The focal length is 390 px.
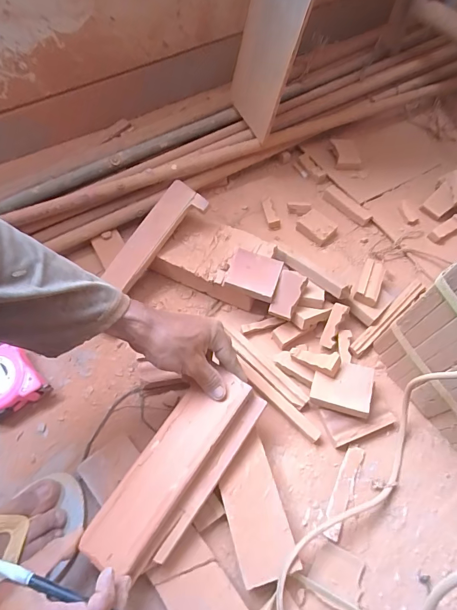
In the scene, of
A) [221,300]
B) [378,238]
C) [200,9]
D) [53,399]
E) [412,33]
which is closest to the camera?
[53,399]

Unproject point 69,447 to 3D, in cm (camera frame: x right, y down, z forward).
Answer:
(-19.8, 17.8, 48.4)

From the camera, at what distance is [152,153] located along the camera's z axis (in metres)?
0.676

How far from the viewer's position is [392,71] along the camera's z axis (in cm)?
79.7

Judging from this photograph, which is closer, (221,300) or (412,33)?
(221,300)

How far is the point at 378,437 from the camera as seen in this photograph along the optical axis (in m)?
0.492

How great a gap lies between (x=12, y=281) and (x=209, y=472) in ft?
0.902

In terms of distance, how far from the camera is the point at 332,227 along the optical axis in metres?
0.634

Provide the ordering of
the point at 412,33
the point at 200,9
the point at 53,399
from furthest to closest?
the point at 412,33
the point at 200,9
the point at 53,399

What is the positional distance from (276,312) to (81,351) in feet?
0.916

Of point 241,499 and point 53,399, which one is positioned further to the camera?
point 53,399

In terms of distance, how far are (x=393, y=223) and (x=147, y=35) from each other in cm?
55.0

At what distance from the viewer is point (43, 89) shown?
25.64 inches

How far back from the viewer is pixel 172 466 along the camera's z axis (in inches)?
16.08

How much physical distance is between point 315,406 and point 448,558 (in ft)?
0.696

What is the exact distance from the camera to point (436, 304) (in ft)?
1.323

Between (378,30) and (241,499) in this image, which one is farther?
(378,30)

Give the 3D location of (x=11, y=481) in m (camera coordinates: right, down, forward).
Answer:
(-0.261, 0.212, 0.465)

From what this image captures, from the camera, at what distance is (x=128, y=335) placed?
38.0 cm

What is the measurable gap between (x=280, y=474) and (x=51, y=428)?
295 mm

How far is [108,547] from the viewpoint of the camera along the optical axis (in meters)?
0.379

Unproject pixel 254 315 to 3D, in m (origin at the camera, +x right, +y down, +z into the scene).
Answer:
(0.038, 0.016, 0.573)

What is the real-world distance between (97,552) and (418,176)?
0.743m
